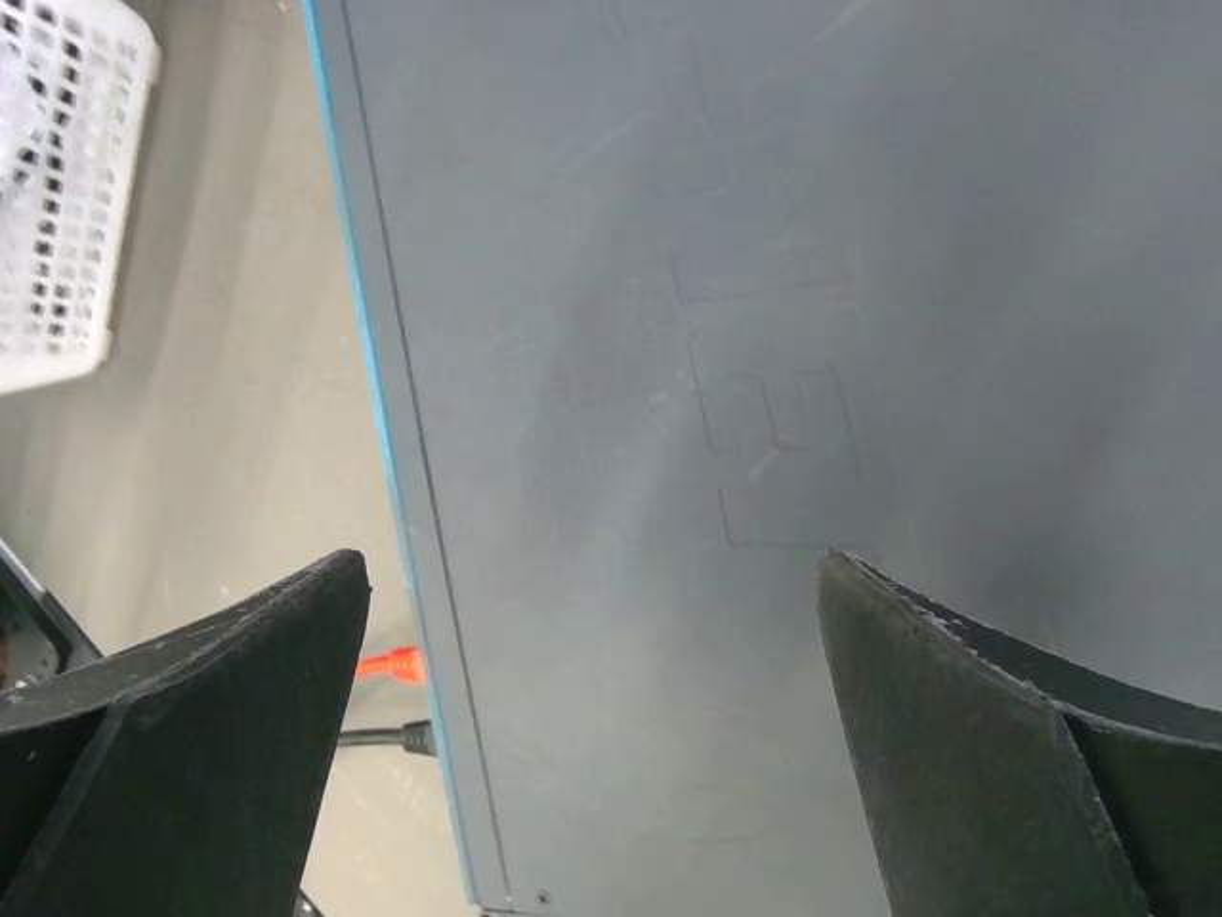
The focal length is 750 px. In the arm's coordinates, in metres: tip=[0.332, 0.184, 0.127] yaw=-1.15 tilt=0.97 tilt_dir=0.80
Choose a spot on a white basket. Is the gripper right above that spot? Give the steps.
White basket: pixel (90, 56)
Going straight down, the gripper lands at: (710, 537)
Gap right in the picture ≈ -0.320 m
Gap up in the picture ≈ 0.215 m
Picture right, in the arm's axes = (cos(yaw), sin(yaw)) = (cos(-1.15), sin(-1.15)) = (0.408, -0.913)
Picture up, in the arm's axes = (-sin(yaw), cos(yaw)) = (0.913, 0.408)
Move = gap right · picture right + gap up · picture up = -0.320 · (0.408, -0.913) + 0.215 · (0.913, 0.408) = (0.066, 0.380) m
Target = tip + move = (0.332, 0.184) + (0.066, 0.380) = (0.398, 0.564) m
Distance to move = √(0.066² + 0.380²) = 0.386 m
Lined up (within 0.02 m)? 0.386 ≥ 0.02, so no
